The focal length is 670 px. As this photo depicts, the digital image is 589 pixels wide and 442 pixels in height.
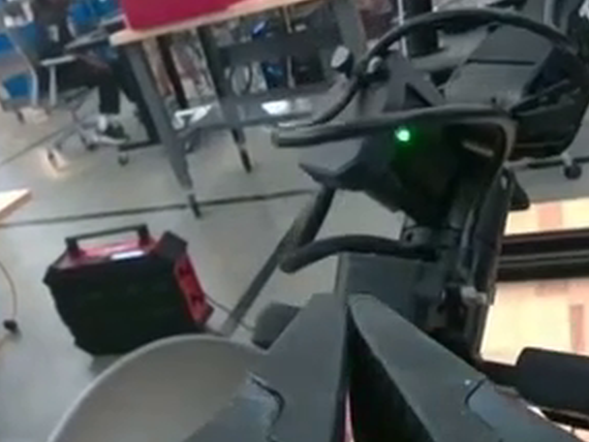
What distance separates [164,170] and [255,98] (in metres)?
0.834

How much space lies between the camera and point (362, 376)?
0.088 m

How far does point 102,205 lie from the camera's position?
386.8 centimetres

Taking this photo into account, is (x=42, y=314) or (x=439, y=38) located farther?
(x=42, y=314)

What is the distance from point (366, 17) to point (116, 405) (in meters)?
2.876

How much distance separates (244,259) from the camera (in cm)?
288.5

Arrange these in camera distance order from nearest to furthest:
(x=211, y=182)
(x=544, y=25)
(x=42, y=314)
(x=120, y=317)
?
(x=544, y=25), (x=120, y=317), (x=42, y=314), (x=211, y=182)

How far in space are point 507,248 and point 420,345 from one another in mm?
727

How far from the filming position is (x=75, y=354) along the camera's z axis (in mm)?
2557

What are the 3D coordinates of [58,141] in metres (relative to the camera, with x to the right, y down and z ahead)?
(-1.810, -0.611, 5.087)

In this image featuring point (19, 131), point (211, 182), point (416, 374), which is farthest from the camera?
point (19, 131)

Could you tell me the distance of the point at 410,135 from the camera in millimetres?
334

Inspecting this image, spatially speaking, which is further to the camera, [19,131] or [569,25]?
[19,131]

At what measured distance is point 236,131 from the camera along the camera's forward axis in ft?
12.795

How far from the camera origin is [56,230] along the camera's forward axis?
12.318ft

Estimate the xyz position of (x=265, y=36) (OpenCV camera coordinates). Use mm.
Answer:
(-158, -992, 3565)

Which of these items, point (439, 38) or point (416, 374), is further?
point (439, 38)

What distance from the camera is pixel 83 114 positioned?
5.133m

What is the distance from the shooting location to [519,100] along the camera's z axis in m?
0.356

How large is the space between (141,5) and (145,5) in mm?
21

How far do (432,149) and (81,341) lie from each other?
7.677ft

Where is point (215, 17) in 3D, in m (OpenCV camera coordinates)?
(-0.333, -0.859, 2.798)
